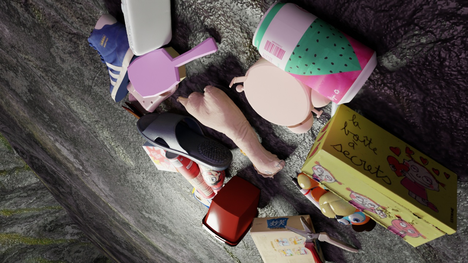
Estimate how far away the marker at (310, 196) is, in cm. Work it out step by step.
Opposite edges: (291, 177), (326, 191)
Real size across the view ≈ 8.7 cm
Apparent size = sqrt((326 - 291)^2 + (191 - 177)^2) = 38 px
Focal length ≈ 340 px
Depth = focal length * real size / apparent size = 340 * 8.7 / 38 = 77.8 cm
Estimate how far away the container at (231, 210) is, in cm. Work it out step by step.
Opposite edges: (250, 182), (216, 237)
Real size across the view ≈ 17.9 cm
Apparent size = sqrt((250 - 216)^2 + (237 - 182)^2) = 65 px
Depth = focal length * real size / apparent size = 340 * 17.9 / 65 = 93.6 cm
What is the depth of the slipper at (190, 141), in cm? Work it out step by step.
Opposite edges: (138, 119), (232, 158)
Real size across the view ≈ 25.2 cm
Apparent size = sqrt((232 - 138)^2 + (158 - 119)^2) = 102 px
Depth = focal length * real size / apparent size = 340 * 25.2 / 102 = 84.0 cm
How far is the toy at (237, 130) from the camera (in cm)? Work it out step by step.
Opposite edges: (194, 91), (282, 168)
Real size across the view ≈ 26.5 cm
Apparent size = sqrt((282 - 194)^2 + (168 - 91)^2) = 117 px
Depth = focal length * real size / apparent size = 340 * 26.5 / 117 = 77.0 cm
